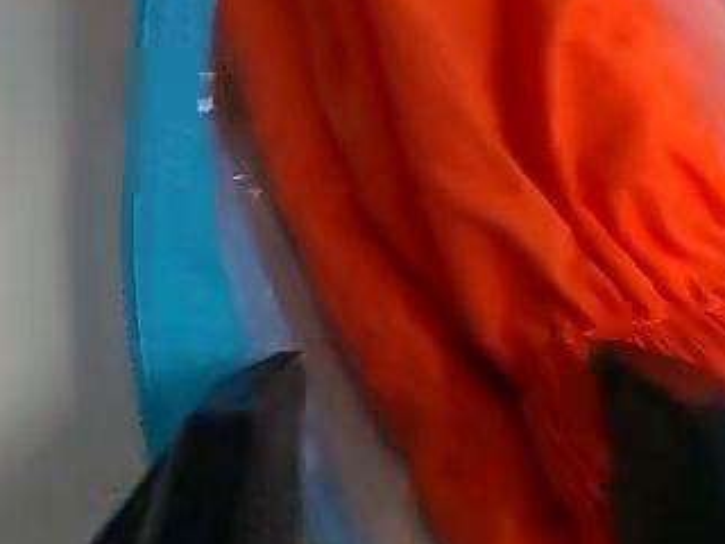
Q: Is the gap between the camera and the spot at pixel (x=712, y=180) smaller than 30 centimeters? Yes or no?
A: yes
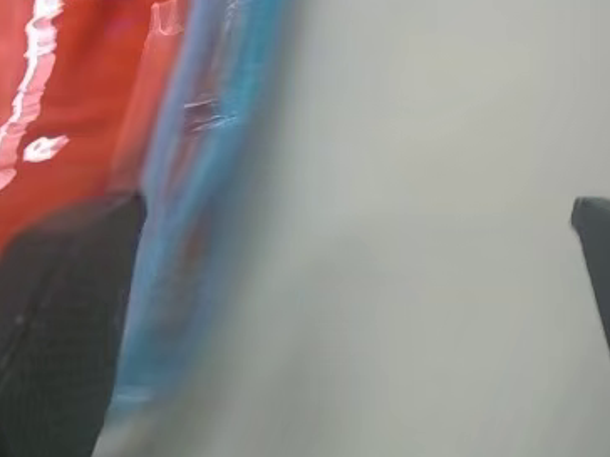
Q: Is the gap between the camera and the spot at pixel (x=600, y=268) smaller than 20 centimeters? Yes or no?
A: yes
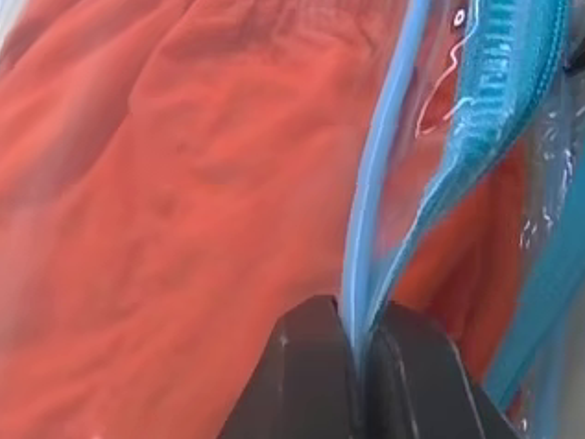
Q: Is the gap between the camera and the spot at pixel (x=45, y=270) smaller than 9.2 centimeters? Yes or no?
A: no
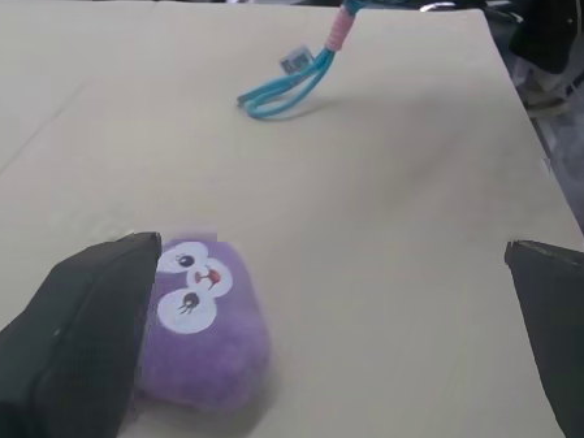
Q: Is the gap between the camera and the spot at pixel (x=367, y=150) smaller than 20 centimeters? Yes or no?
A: no
